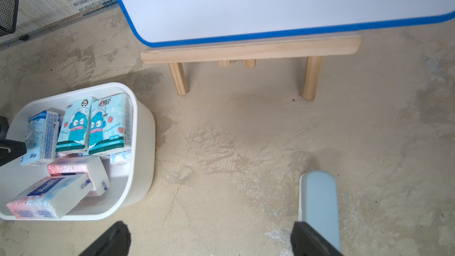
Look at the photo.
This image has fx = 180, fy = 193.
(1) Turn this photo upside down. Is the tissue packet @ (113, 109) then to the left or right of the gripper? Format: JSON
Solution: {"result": "right"}
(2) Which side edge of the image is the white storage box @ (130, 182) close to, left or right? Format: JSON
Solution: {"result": "left"}
